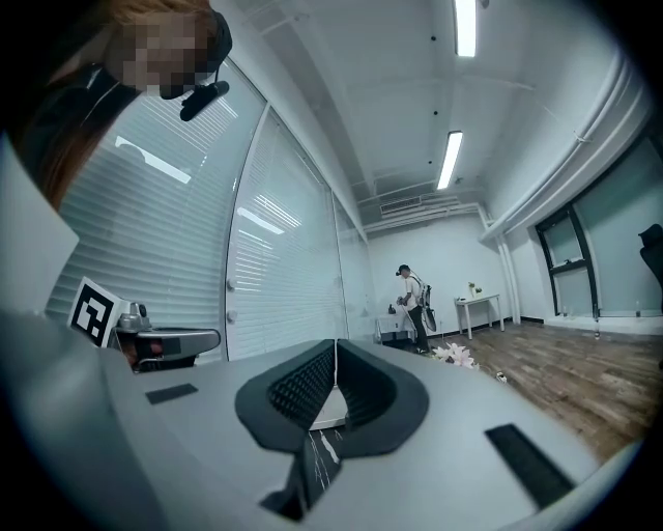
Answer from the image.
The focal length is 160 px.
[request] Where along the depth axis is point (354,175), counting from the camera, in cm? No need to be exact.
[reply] Point (354,175) sits about 290 cm away.
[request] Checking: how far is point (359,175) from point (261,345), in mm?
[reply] Around 3272 mm, point to point.
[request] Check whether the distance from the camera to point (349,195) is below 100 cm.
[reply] no
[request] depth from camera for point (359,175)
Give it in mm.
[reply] I'd say 2909 mm.
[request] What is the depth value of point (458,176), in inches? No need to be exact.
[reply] Roughly 107 in.
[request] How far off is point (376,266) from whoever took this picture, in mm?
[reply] Somewhere near 3908 mm.
